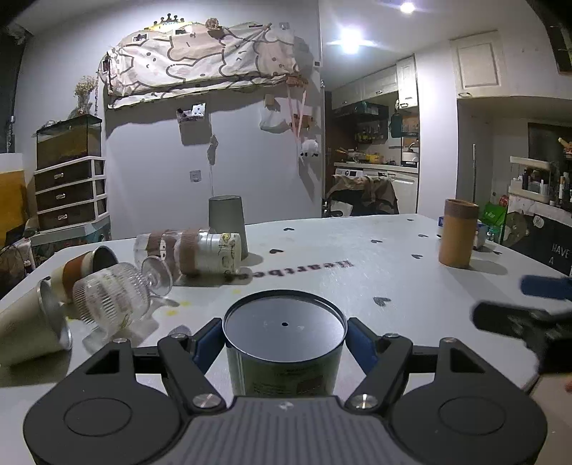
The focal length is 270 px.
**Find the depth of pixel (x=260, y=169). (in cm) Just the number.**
128

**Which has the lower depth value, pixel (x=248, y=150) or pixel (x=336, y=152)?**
pixel (x=248, y=150)

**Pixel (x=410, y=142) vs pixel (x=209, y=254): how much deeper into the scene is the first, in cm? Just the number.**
167

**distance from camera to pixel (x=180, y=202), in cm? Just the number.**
122

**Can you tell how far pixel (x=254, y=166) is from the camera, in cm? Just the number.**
127

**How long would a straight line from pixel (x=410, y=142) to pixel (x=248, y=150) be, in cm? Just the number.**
164

